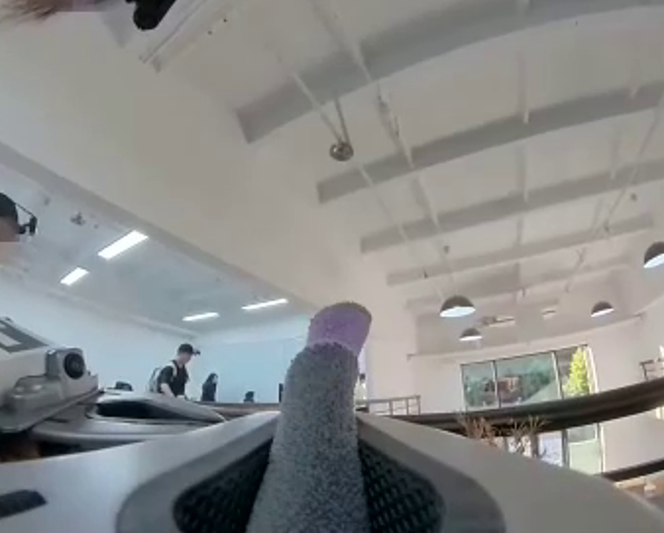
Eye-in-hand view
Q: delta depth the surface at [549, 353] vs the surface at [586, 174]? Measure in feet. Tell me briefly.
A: Around 8.1 ft, I think.
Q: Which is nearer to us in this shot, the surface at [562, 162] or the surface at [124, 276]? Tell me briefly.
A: I'd say the surface at [562, 162].
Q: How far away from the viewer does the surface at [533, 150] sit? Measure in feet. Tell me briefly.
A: It's about 11.2 ft away.
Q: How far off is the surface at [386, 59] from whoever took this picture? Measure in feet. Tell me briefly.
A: Close to 7.6 ft.
